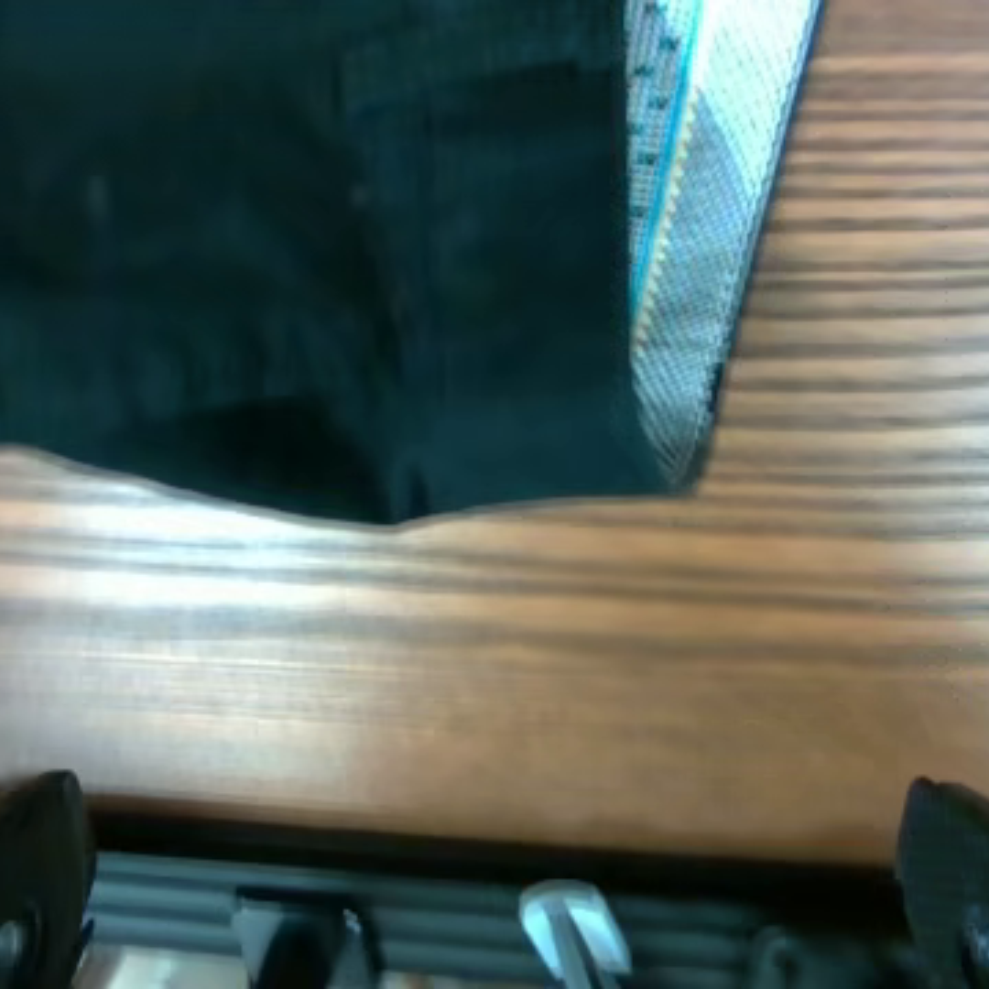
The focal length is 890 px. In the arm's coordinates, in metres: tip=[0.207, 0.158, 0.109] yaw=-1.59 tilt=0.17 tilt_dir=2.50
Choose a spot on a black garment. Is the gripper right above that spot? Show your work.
Black garment: at (196, 243)
Spot straight below the gripper: (569, 370)
Offset right in the picture ≈ -0.080 m
Offset up in the picture ≈ 0.024 m
Picture right, in the arm's axes = (cos(yaw), sin(yaw)) = (cos(-1.59), sin(-1.59)) = (-0.019, -1.000)
Picture up, in the arm's axes = (-sin(yaw), cos(yaw)) = (1.000, -0.019)
Move = offset right · picture right + offset up · picture up = -0.080 · (-0.019, -1.000) + 0.024 · (1.000, -0.019) = (0.026, 0.080) m
New position = tip + move = (0.207, 0.158) + (0.026, 0.080) = (0.233, 0.238) m
Length of the move = √(0.026² + 0.080²) = 0.084 m
Lined up (within 0.02 m)? 0.084 ≥ 0.02, so no
